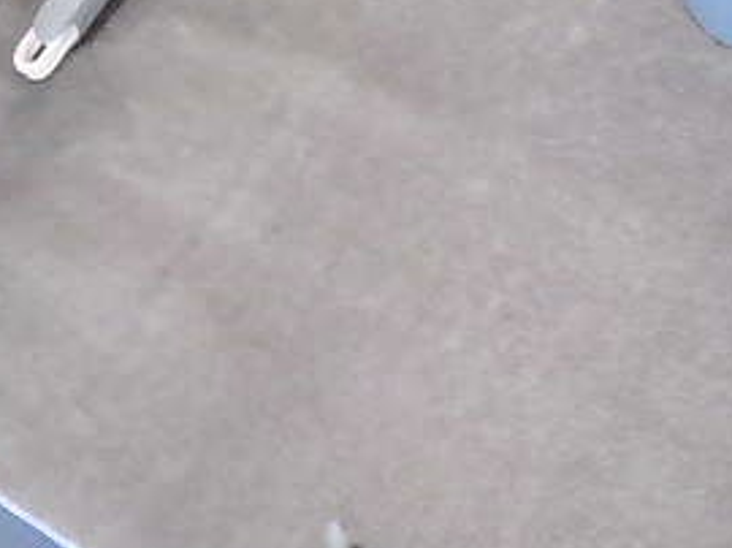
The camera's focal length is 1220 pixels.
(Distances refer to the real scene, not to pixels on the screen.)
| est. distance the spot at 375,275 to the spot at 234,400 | 0.059 metres |
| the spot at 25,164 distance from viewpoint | 0.439 metres |
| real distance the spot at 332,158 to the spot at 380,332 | 0.064 metres |
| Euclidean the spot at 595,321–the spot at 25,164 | 0.212 metres |
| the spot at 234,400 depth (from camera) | 0.381 metres |
